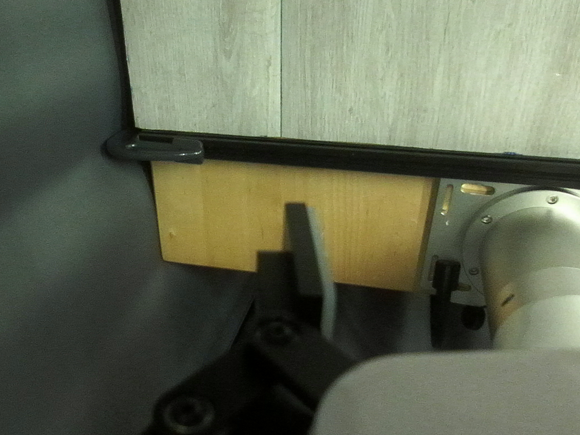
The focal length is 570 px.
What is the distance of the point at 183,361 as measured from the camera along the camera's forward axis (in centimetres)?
67.4

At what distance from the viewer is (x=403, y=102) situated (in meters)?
0.502

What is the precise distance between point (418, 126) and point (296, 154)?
111 mm

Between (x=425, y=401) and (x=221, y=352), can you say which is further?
(x=221, y=352)

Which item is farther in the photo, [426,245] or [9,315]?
[426,245]

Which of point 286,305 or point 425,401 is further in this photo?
point 286,305

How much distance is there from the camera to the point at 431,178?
524 mm

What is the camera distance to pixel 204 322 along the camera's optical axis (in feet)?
2.385

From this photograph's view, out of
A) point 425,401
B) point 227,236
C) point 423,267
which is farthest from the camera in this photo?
point 227,236

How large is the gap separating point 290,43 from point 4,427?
38.9 cm

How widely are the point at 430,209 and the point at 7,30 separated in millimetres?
386

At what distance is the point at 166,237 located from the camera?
61.6cm

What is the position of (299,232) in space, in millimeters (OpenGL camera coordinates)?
(2, -3, -128)

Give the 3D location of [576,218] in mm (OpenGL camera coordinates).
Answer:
(231, -1, -479)

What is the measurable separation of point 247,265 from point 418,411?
0.540 m

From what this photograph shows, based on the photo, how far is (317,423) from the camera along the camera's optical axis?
76 millimetres

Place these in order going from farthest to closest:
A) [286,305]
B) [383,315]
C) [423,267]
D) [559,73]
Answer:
[383,315] → [423,267] → [559,73] → [286,305]

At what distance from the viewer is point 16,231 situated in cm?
42.1

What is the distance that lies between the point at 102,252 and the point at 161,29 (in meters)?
0.216

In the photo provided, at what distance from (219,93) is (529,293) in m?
0.315

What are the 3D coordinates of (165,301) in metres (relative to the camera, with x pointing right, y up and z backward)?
(-0.142, -0.096, -0.636)

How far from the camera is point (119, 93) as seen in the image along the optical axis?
55.0 cm

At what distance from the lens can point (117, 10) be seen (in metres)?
0.523
